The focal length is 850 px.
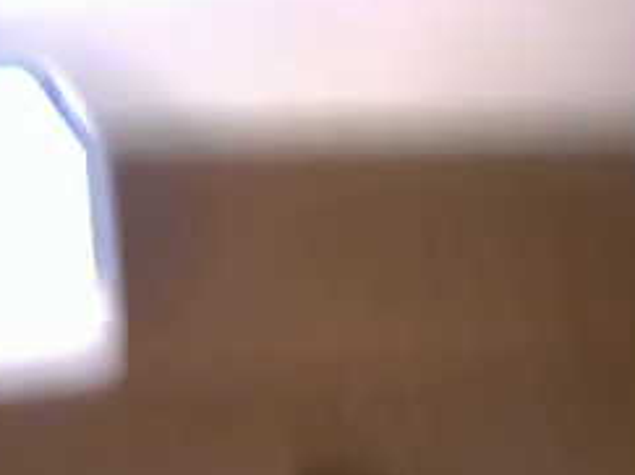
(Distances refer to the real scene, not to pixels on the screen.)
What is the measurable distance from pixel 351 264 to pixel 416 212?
0.060 metres

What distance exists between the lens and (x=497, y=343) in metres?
0.491

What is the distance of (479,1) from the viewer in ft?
1.529

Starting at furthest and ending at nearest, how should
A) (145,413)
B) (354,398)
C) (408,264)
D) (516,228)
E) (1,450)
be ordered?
(516,228) > (408,264) > (354,398) > (145,413) > (1,450)

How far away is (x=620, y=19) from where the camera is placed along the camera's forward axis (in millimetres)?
506

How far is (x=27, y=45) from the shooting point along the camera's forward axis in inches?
16.68

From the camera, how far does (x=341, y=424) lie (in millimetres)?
440

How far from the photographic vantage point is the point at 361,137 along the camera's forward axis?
0.542 m

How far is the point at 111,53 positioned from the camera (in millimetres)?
440

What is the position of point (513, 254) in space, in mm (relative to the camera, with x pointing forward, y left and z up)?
(526, -120, -11)

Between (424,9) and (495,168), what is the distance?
13.6 centimetres

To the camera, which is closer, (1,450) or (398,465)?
(1,450)

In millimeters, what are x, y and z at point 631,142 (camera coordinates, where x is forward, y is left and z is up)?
(604, -219, 66)

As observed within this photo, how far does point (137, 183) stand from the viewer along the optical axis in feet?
1.581

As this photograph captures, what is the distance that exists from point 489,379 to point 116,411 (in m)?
0.207

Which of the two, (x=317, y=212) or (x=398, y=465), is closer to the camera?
(x=398, y=465)

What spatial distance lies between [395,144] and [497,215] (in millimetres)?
78

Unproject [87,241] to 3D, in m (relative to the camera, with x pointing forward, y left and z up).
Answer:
(0.380, 0.103, -0.002)

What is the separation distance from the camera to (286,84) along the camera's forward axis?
49.5 cm

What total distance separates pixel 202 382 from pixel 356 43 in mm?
203

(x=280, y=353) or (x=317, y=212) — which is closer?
(x=280, y=353)

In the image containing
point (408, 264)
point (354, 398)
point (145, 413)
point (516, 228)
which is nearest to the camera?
point (145, 413)

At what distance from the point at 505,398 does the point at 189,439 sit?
179 mm
